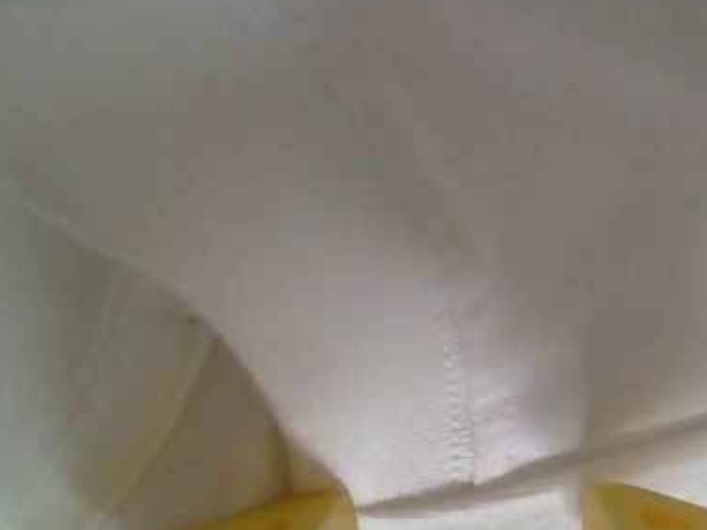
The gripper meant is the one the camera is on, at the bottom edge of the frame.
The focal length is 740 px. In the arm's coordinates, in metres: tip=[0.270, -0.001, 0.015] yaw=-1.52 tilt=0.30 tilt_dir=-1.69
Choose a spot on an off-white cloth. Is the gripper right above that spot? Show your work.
Off-white cloth: at (576, 140)
Spot straight below the gripper: (454, 492)
Offset right in the image: about 0.014 m
Offset up in the image: about 0.048 m
Image right, in the arm's axes = (cos(yaw), sin(yaw)) = (cos(-1.52), sin(-1.52)) = (0.051, -0.999)
Image up, in the arm's axes = (-sin(yaw), cos(yaw)) = (0.999, 0.051)
Move = offset right * image right + offset up * image up = 0.014 * (0.051, -0.999) + 0.048 * (0.999, 0.051) = (0.049, -0.012) m
Goal = tip + move = (0.270, -0.001) + (0.049, -0.012) = (0.319, -0.013) m
Length of the move = sqrt(0.049^2 + (-0.012)^2) = 0.050 m
Lined up (within 0.02 m)? 0.050 >= 0.02, so no
